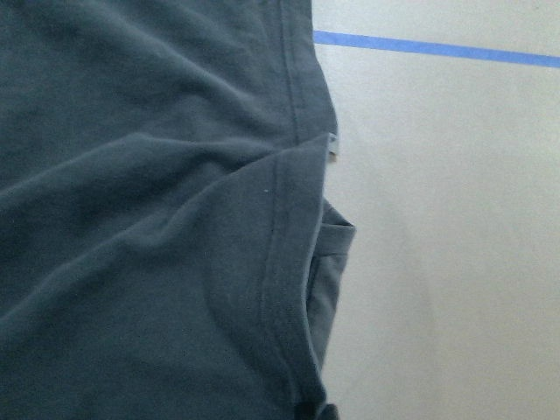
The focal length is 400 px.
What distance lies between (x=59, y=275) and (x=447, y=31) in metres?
0.294

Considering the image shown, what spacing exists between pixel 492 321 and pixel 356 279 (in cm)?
8.4

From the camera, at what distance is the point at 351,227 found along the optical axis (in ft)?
0.733

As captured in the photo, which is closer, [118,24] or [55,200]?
[55,200]

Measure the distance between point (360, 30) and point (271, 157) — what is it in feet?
0.446

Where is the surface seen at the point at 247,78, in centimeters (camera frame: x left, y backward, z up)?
(2.0, -23.3, 7.5)

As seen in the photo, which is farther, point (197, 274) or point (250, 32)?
point (250, 32)

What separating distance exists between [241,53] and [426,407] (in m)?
0.219

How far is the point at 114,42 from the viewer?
8.73 inches

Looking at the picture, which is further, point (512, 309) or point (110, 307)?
point (512, 309)

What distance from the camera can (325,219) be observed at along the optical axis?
22.4 cm

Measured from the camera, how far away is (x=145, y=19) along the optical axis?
0.233 meters

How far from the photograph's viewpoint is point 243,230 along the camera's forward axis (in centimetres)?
19.1

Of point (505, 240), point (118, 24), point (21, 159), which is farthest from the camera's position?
point (505, 240)

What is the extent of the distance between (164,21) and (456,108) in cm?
19.5

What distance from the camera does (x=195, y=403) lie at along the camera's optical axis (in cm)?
17.5

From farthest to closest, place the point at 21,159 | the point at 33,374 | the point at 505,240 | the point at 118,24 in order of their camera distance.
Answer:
the point at 505,240 → the point at 118,24 → the point at 21,159 → the point at 33,374

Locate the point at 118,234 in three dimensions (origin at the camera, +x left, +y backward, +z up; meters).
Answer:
(0.077, -0.191, -0.012)

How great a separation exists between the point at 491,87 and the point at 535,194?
0.269 feet

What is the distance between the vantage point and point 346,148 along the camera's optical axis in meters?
0.246

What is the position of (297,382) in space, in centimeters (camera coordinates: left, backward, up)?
(-0.7, -17.4, -7.5)

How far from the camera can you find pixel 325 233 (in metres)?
0.212

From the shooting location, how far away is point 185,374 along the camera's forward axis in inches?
6.92
